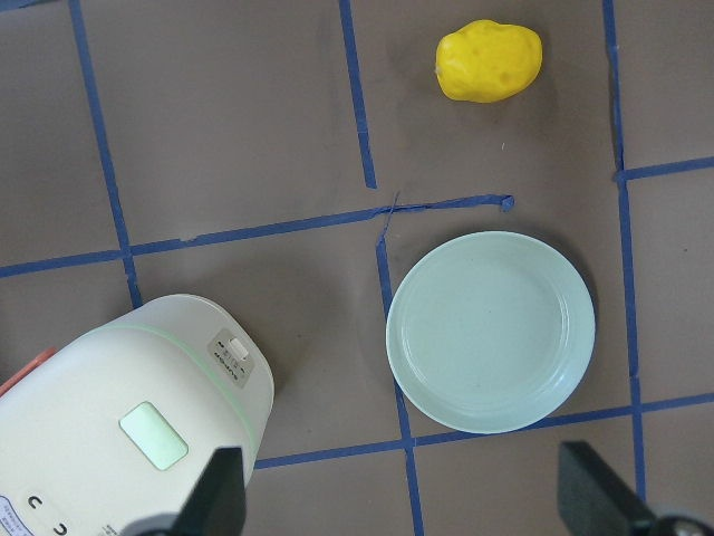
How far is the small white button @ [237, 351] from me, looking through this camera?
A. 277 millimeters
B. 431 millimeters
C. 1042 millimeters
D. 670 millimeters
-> B
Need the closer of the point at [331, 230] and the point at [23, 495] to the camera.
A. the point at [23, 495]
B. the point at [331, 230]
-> A
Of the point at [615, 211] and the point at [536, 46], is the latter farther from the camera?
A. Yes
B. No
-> B
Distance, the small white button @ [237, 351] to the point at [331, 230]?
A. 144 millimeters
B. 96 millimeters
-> A
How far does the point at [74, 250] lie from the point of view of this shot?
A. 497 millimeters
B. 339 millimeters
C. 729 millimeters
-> A
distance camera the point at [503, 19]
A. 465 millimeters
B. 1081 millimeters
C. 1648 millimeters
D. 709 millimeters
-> A
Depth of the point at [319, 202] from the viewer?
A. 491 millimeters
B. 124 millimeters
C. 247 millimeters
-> A
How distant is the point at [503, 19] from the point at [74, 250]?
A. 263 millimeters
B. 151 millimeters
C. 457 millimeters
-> C
